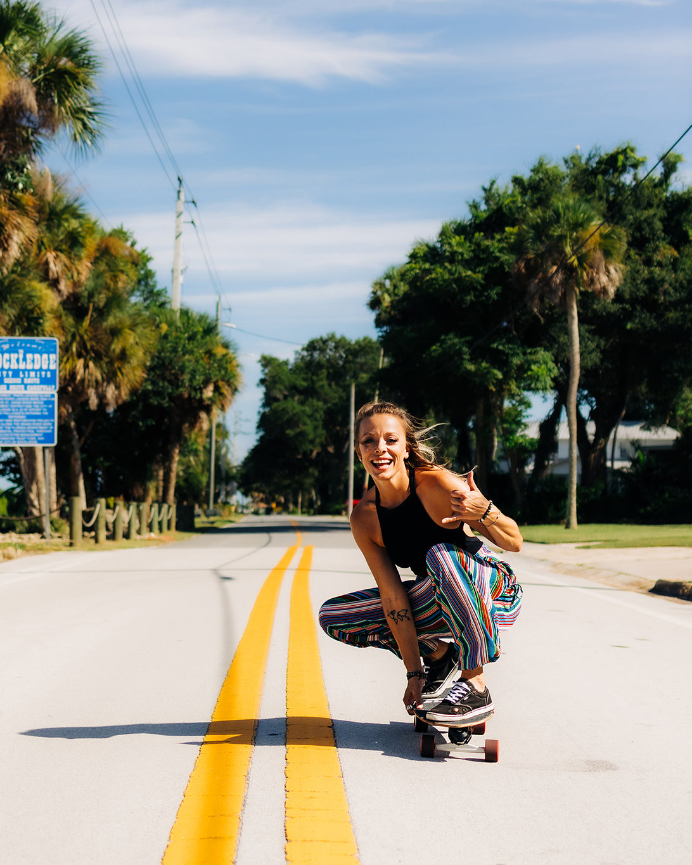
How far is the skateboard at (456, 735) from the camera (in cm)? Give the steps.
Edges: (421, 736), (499, 742)
Actual size ≈ 33.9 cm
Size in the image = √((499 - 421)² + (742 - 736)²) = 78 px
Focal length ≈ 940 px
Distance from the camera = focal length × actual size / size in the image = 940 × 33.9 / 78 = 408.5 cm
